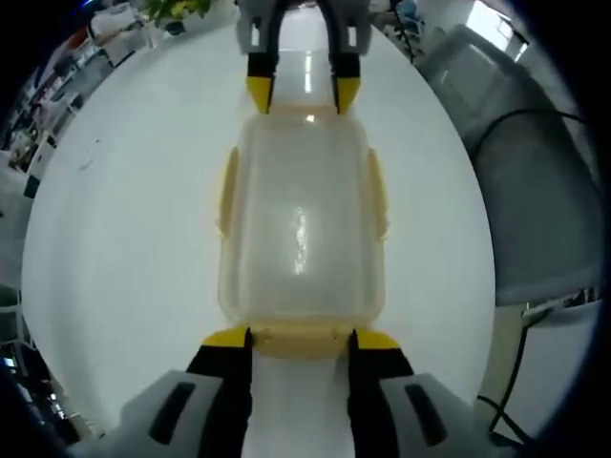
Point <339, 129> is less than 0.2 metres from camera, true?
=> Yes.
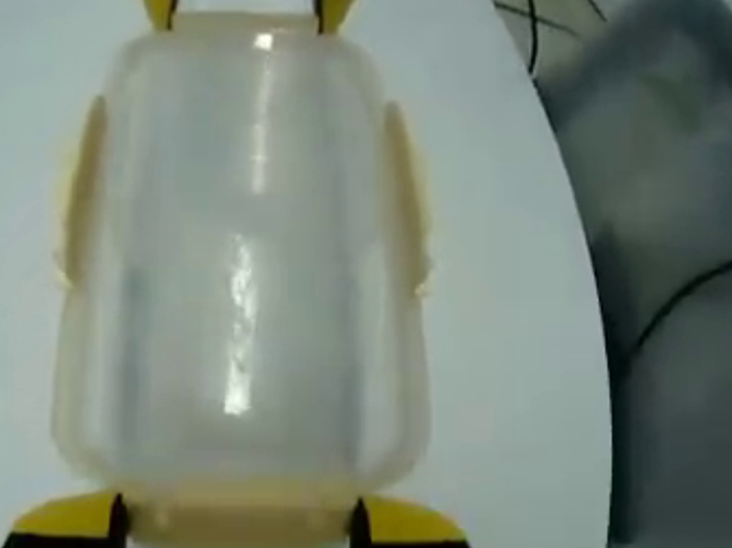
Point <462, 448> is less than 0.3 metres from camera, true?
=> Yes.
